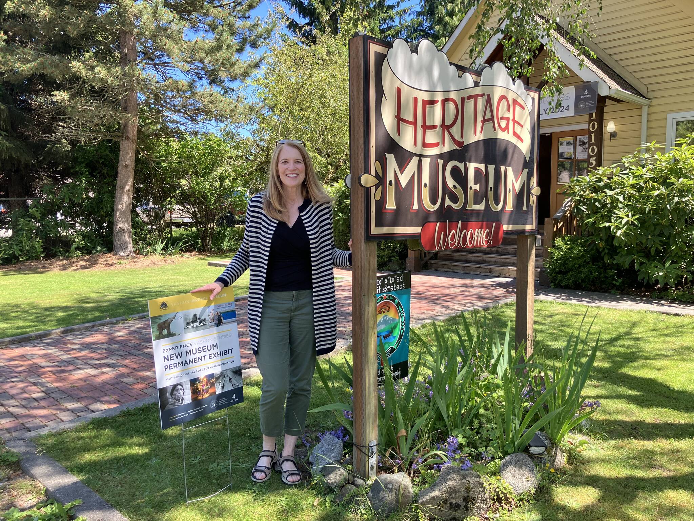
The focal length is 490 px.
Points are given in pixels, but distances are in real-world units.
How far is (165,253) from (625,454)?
1477 cm

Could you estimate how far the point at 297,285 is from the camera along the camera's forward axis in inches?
109

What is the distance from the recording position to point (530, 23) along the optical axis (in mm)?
6777

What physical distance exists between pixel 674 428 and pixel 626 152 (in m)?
9.79

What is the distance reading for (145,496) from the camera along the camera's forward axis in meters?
2.74

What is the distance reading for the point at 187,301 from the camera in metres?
2.66

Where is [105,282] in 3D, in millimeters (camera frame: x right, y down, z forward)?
(-5309, 481, 10773)

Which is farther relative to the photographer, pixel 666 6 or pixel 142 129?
pixel 142 129

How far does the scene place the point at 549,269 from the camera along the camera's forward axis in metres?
8.65

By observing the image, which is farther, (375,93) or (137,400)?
(137,400)

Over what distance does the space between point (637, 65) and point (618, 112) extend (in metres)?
1.12

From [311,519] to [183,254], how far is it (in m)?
14.6

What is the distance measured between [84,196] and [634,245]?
49.1ft

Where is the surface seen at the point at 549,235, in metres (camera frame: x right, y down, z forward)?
(3.73, -0.45, 9.00)

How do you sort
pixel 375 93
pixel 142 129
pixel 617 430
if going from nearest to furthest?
pixel 375 93, pixel 617 430, pixel 142 129

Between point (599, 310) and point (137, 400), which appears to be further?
point (599, 310)

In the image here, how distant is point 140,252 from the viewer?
15656mm

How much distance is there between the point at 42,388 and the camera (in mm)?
4430

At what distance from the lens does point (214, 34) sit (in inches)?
538

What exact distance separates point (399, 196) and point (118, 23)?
12427 mm

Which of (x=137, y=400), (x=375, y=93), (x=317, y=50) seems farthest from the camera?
(x=317, y=50)

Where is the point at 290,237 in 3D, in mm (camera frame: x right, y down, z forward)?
(-314, -128, 2740)

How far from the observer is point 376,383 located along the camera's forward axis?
8.73ft
